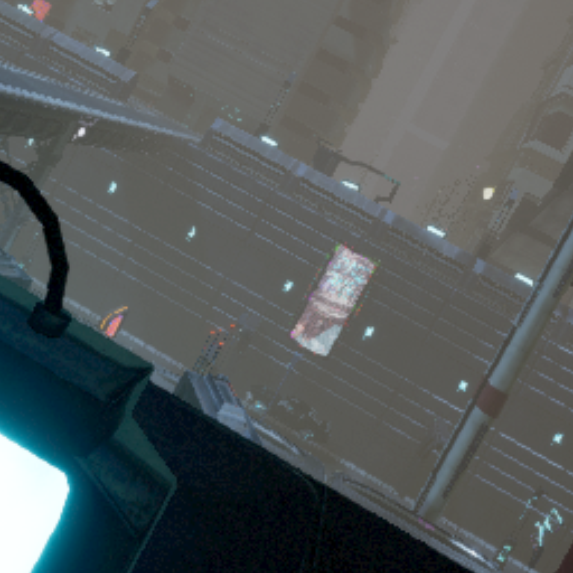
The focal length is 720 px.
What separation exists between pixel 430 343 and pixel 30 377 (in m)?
42.6

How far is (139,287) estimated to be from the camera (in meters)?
44.3

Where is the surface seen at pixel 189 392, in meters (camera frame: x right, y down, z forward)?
(-2.08, 2.15, 16.11)

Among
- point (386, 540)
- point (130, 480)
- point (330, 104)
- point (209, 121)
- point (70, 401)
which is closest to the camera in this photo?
point (70, 401)

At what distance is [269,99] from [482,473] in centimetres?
2917

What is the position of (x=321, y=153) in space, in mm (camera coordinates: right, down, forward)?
(2234, -8629, 44460)

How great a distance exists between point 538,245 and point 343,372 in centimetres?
1575

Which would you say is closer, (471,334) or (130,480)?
(130,480)

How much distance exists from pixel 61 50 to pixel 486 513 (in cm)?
3772

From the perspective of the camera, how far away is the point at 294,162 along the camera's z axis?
4299cm

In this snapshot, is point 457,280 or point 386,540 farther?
point 457,280

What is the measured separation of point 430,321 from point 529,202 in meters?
9.97

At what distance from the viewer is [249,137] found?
141ft

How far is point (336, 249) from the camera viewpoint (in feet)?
138

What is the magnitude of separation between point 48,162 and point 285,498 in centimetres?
3045

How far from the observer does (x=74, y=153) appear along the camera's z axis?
4396 centimetres

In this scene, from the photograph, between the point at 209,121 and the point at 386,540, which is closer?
the point at 386,540

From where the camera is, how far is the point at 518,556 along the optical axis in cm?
4393

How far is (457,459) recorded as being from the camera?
2974cm

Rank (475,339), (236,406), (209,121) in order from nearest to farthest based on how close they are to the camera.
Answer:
1. (236,406)
2. (475,339)
3. (209,121)

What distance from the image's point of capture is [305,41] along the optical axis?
51.6m

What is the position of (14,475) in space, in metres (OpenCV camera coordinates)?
(-0.35, 0.23, 0.98)

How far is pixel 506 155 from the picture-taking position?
70.3 metres
